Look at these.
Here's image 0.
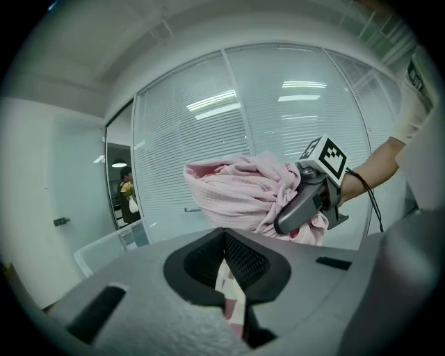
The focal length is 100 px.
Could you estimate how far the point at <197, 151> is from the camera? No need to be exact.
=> 722 millimeters
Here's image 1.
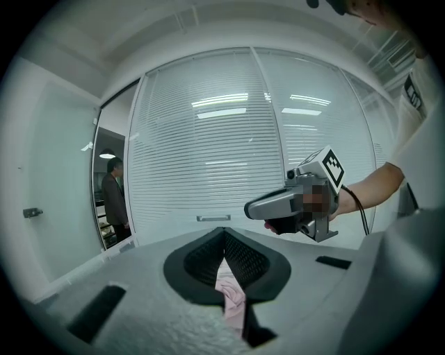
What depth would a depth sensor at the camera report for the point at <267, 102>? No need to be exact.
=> 553 millimeters
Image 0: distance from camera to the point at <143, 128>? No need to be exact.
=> 833 millimeters
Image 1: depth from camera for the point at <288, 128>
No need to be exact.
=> 538 millimeters
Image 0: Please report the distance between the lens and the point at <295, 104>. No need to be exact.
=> 555 millimeters
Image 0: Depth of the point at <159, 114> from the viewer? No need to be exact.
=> 787 millimeters
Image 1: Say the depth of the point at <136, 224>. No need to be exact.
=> 635 millimeters
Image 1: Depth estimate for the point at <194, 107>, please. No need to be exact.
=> 606 millimeters
